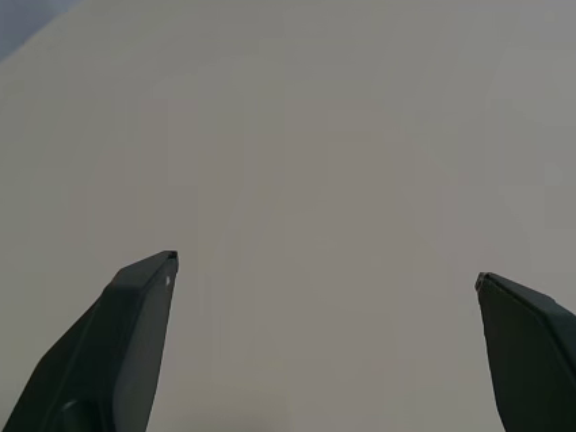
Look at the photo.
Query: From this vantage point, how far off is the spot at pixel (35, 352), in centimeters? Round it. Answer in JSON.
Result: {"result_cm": 22}
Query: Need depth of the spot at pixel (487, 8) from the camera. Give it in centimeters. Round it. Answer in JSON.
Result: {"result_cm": 45}
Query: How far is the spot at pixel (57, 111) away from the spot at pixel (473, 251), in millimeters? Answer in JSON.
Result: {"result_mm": 288}
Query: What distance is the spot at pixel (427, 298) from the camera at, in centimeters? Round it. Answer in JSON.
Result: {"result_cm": 23}
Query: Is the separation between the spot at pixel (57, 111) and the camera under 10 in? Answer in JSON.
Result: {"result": false}
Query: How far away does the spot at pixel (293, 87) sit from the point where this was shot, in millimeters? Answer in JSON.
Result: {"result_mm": 374}
